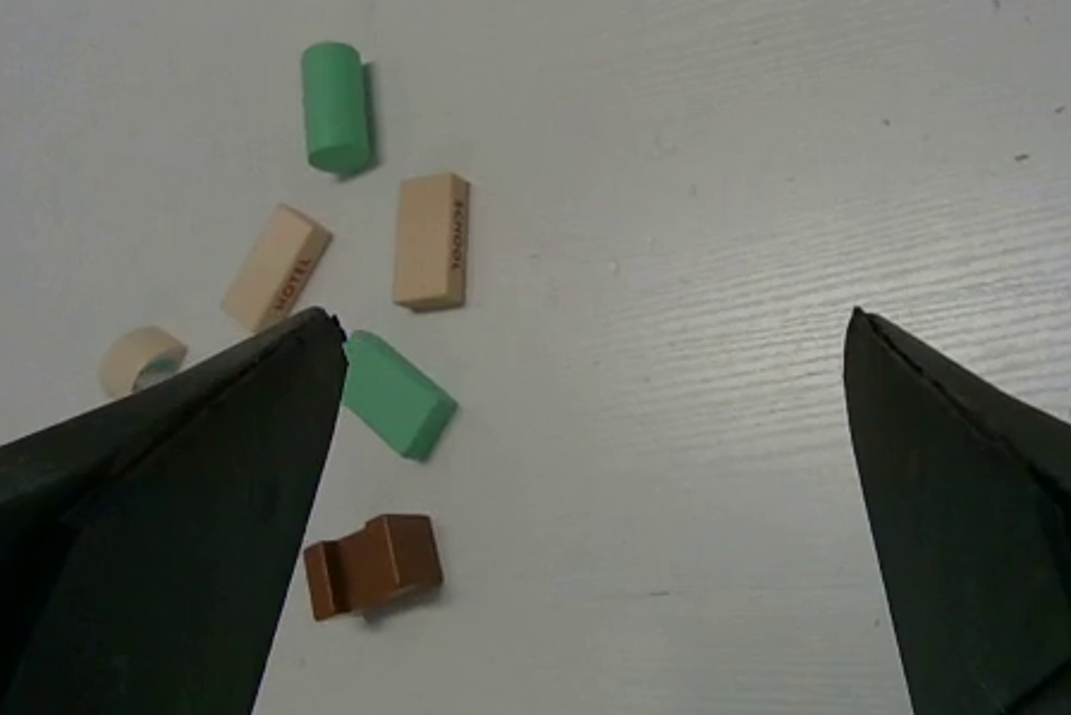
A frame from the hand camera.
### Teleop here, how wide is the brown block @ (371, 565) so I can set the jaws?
roughly 3.1 cm

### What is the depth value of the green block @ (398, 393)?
roughly 40.6 cm

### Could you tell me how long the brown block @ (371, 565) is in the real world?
roughly 5.2 cm

